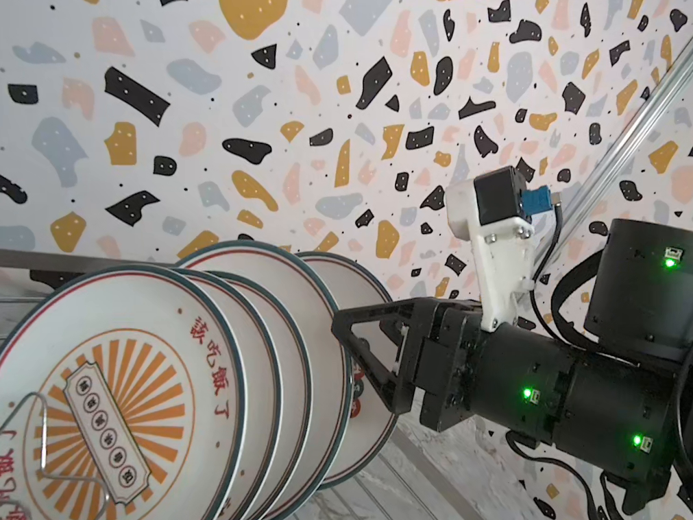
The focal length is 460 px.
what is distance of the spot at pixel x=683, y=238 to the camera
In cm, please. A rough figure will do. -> 19
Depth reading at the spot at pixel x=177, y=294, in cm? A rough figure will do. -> 31
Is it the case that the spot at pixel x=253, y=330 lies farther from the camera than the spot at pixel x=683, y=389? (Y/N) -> Y.
